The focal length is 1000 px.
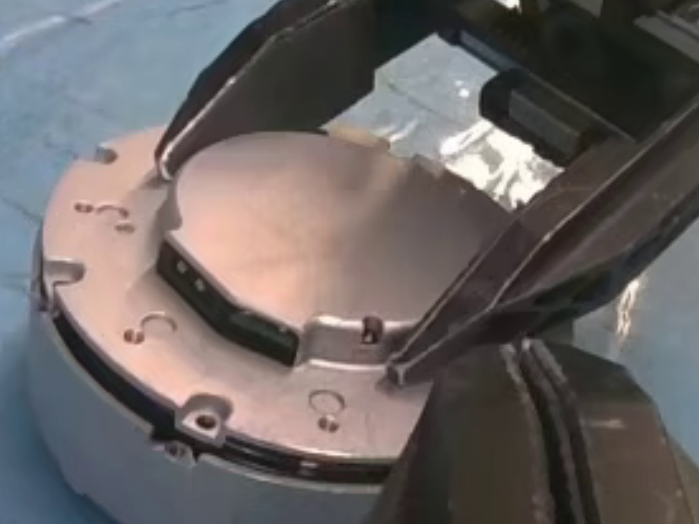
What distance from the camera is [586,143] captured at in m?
0.19

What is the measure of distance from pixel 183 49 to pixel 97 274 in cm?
14.3

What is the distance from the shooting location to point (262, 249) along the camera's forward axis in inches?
6.20

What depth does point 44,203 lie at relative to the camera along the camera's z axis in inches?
8.74

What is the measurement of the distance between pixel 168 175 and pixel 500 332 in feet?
0.21

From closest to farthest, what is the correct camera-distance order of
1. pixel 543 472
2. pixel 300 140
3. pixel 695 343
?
1. pixel 543 472
2. pixel 300 140
3. pixel 695 343

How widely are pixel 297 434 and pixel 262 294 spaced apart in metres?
0.02

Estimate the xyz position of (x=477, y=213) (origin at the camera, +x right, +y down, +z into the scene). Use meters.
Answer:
(0.023, -0.008, 0.174)

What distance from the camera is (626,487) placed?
0.07 meters

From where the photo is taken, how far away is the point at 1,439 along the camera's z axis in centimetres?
17.4

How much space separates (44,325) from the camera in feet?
0.49

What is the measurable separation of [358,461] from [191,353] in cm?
2.9

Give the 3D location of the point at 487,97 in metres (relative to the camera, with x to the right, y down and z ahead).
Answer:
(0.029, -0.034, 0.208)

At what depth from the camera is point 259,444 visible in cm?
13.6

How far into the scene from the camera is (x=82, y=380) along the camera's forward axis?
0.470 ft

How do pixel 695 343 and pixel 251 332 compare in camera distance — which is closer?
pixel 251 332

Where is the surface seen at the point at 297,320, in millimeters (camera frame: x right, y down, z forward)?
(-7, 9, 147)

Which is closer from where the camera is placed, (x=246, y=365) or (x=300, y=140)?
(x=246, y=365)

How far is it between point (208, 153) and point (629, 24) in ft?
0.25

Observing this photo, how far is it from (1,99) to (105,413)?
0.424 ft

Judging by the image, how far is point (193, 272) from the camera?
0.15 meters

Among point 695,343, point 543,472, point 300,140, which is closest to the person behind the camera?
point 543,472
